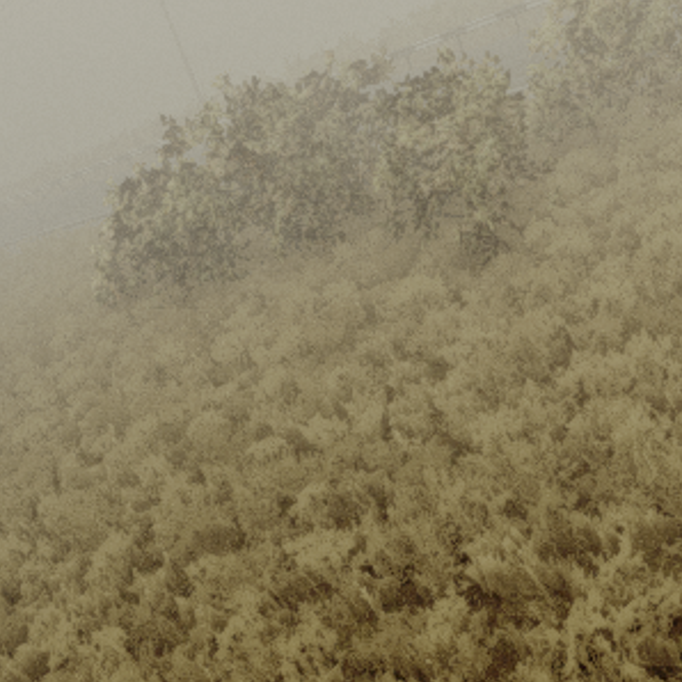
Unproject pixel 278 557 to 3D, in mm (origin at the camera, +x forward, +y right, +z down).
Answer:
(6819, -622, 1958)

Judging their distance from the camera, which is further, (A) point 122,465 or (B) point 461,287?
(B) point 461,287

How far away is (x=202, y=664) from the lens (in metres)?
6.23

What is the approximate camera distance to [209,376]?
37.6 feet

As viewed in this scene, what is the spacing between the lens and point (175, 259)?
46.5ft

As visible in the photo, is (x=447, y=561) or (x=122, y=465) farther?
(x=122, y=465)

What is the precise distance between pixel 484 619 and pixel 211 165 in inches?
378

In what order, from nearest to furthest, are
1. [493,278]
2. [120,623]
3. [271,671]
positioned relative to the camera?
[271,671]
[120,623]
[493,278]

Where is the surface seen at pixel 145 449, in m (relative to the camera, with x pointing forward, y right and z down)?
(9.73, -2.69, 1.46)

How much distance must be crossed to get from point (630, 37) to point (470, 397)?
305 inches

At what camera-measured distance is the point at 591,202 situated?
11.2 m

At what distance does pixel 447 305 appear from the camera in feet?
33.3

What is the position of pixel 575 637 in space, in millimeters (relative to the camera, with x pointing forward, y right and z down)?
(5566, 1575, 2044)

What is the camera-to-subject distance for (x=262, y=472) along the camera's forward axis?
7.73 m

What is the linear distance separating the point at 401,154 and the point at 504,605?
784 cm

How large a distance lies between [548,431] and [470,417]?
0.89 m

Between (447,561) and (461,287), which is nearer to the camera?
(447,561)

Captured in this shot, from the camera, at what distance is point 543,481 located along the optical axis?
6.28 m

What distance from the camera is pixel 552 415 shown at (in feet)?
24.3

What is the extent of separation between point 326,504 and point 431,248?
16.1ft

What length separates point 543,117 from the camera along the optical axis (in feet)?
43.8

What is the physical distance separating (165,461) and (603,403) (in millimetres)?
5060

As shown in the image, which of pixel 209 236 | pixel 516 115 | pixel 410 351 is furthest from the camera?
pixel 209 236
